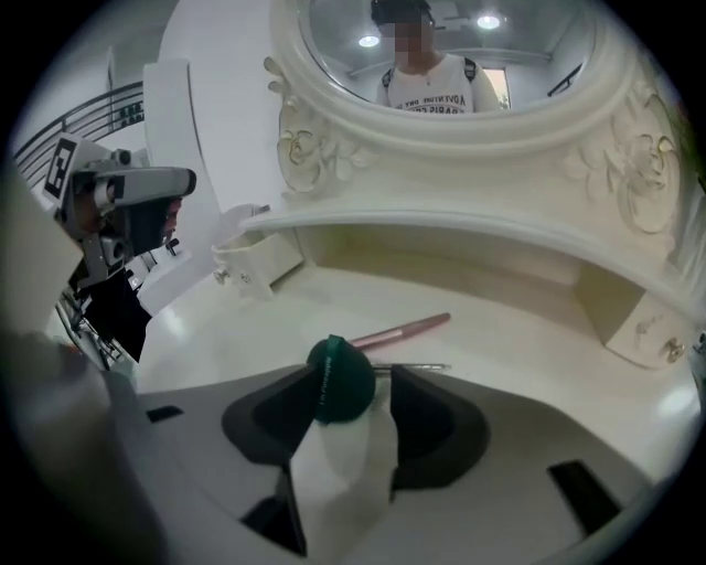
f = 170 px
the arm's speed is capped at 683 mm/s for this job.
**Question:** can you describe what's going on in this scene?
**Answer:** a gripper is working over a cream-white vanity table with carved flower details and small drawers. a couple of slim stick-like items lie on the tabletop, and someone in a white top shows up in the reflection above. another piece of robotic-looking gear is visible on the left.

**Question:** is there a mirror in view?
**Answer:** yes, there's a mirror at the top of the photo.

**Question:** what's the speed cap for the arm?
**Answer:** 683 mm/s

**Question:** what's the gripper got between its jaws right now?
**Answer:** a dark green rounded object

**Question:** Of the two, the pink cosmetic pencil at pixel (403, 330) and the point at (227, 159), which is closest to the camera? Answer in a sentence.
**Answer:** The pink cosmetic pencil at pixel (403, 330) sits closer.

